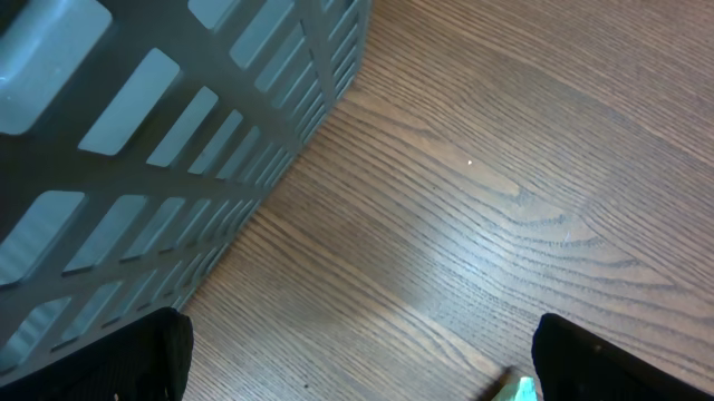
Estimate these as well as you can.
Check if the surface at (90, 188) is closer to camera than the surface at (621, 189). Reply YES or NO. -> YES
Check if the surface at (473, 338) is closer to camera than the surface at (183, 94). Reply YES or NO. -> NO
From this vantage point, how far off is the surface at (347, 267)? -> Around 0.281 metres.
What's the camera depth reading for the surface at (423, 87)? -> 0.286 metres.
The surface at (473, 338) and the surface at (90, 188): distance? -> 0.260 metres
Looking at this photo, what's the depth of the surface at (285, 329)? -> Depth: 0.281 metres.
